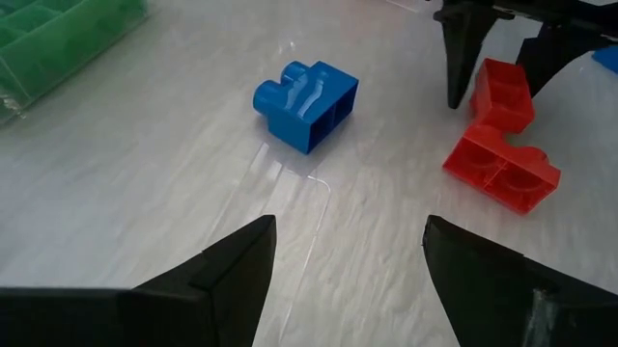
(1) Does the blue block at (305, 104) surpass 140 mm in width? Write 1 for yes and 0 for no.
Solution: 0
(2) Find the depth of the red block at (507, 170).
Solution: 208 mm.
